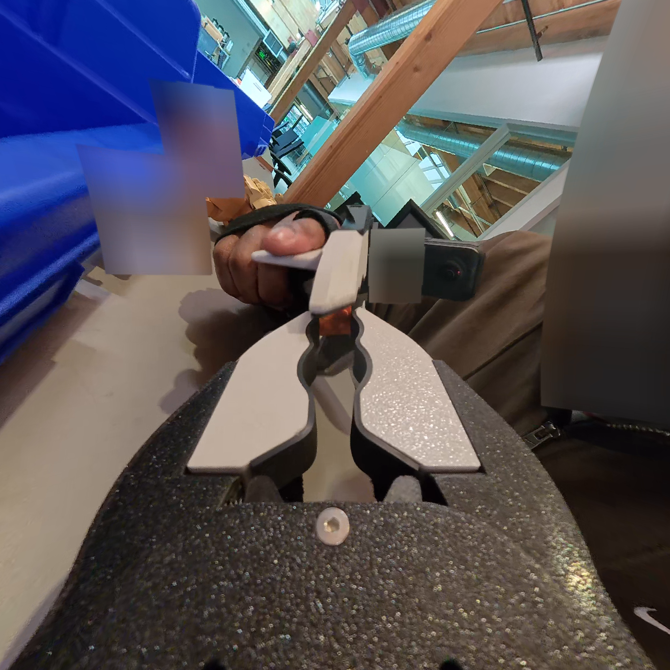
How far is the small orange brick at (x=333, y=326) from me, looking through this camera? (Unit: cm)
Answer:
13.1
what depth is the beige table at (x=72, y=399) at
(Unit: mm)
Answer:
129
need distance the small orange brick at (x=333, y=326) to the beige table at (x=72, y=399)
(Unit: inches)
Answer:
4.9
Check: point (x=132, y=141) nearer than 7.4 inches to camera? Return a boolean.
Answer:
True
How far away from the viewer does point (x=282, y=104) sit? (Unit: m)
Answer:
4.897
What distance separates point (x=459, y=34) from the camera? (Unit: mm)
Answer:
1233
